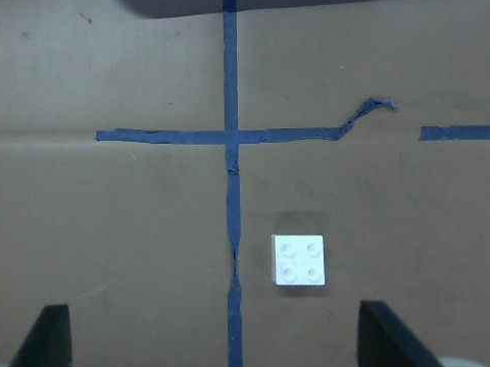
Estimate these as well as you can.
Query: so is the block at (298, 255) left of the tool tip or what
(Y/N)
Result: N.
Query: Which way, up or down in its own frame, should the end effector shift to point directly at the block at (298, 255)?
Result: The gripper should go down.
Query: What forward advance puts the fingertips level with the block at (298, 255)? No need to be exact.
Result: 15 cm along the approach axis.
